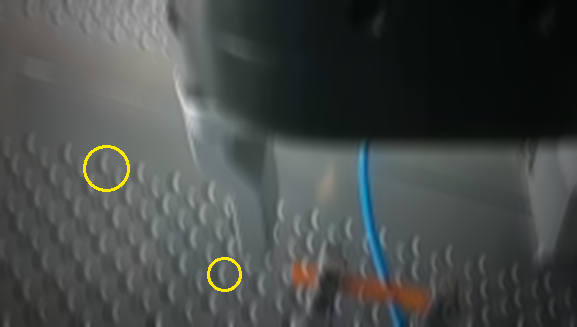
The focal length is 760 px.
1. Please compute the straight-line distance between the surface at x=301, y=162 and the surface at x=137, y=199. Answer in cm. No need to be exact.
Close to 11 cm.
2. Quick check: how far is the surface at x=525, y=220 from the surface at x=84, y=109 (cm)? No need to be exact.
The distance is about 28 cm.
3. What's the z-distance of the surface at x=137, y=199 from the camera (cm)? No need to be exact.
Estimated at 42 cm.
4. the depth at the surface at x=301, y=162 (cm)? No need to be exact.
47 cm from the camera.
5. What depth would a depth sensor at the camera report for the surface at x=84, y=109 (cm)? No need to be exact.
Maybe 47 cm.
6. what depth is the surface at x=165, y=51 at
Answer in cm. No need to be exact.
Looks like 54 cm.
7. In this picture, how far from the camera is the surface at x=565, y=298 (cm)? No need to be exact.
42 cm or so.
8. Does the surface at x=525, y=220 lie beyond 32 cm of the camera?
Yes
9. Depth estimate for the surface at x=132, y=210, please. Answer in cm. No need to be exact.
Estimated at 41 cm.
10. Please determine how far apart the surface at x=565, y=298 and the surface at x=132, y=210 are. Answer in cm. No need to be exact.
25 cm or so.
